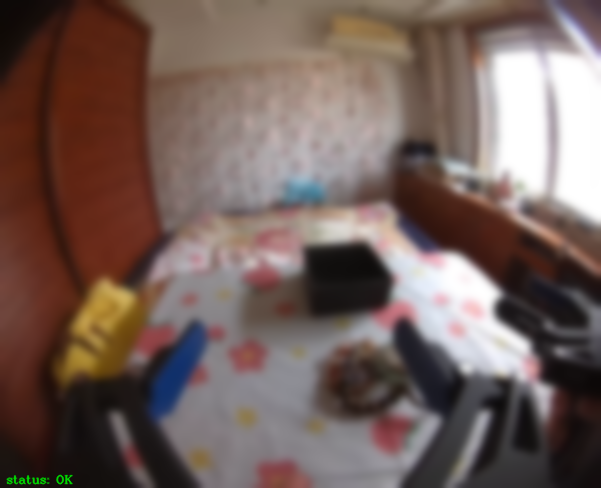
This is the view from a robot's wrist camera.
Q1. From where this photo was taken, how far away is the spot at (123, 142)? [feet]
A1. Roughly 2.5ft.

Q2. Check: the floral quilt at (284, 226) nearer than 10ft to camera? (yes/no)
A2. Yes

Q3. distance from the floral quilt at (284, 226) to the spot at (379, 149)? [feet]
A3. It comes to 4.5ft.

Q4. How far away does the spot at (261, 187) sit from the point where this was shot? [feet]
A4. 6.9ft from the camera.

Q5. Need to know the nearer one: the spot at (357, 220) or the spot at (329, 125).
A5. The nearer one is the spot at (357, 220).

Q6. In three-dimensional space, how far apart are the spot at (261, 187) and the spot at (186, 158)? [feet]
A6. Roughly 2.6ft in a straight line.

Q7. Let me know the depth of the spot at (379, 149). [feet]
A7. 6.6ft, roughly.

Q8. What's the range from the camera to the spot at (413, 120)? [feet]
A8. 6.2ft or so.

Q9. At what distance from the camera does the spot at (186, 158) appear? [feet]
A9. Depth: 6.0ft.

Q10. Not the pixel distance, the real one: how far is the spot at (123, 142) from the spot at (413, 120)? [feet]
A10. About 8.1ft apart.

